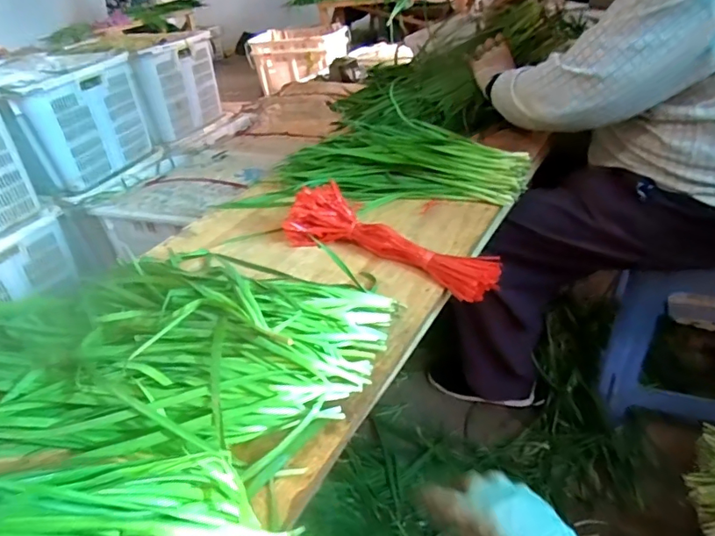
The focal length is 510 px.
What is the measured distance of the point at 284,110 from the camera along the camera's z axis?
2356 millimetres

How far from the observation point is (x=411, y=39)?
1407 millimetres

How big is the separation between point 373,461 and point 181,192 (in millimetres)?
1030

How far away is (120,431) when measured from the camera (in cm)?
46.9

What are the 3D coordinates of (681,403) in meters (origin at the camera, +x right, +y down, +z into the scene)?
(0.704, 0.294, 1.070)

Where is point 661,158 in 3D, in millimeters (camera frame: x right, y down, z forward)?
(495, -178, 811)

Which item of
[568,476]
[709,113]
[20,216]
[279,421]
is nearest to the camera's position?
[279,421]

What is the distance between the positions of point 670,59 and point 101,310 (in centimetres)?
80.8

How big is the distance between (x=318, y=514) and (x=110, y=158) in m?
1.503

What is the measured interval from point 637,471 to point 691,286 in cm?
41.6

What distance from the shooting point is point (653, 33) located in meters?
0.681

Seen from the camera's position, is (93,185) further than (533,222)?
Yes

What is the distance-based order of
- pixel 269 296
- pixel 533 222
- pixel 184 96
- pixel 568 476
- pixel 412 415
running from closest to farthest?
pixel 269 296
pixel 533 222
pixel 568 476
pixel 412 415
pixel 184 96

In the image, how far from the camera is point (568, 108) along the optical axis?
2.646ft

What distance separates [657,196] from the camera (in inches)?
33.06

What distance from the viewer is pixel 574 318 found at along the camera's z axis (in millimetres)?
1247

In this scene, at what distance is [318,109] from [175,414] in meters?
1.980

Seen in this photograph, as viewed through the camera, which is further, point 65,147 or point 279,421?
point 65,147

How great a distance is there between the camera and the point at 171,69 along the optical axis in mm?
2080

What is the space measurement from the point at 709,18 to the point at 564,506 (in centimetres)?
87.1

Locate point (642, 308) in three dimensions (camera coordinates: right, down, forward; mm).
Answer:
(612, 87, 1063)

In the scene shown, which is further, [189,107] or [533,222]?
[189,107]

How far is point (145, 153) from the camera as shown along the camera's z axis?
203.0 cm
